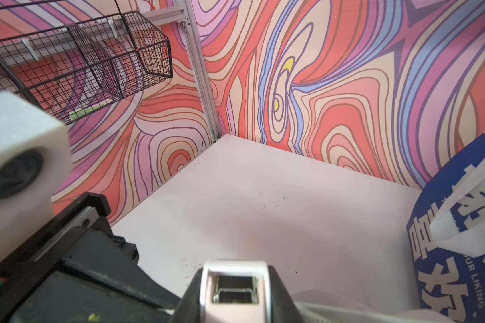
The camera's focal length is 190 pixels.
How far must the fingertips go to be at the stapler at pixel <235, 320>?
0.8 inches from the fingertips.
